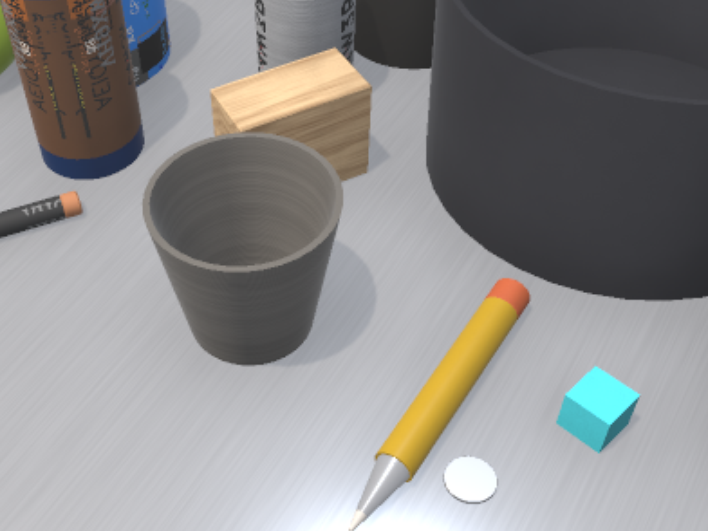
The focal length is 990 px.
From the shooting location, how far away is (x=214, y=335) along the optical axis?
1.404 feet

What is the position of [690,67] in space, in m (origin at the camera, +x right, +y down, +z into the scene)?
(0.187, -0.111, 0.592)

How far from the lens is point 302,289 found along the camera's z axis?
1.346 feet

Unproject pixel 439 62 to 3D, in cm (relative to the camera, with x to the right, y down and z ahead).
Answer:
(3.9, -9.5, 47.6)

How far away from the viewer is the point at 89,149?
1.678 feet

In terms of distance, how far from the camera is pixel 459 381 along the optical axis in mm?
425

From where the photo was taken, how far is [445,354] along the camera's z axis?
454 mm

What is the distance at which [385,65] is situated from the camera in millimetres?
598

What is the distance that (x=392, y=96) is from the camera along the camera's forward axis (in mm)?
579

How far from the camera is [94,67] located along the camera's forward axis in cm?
47.9

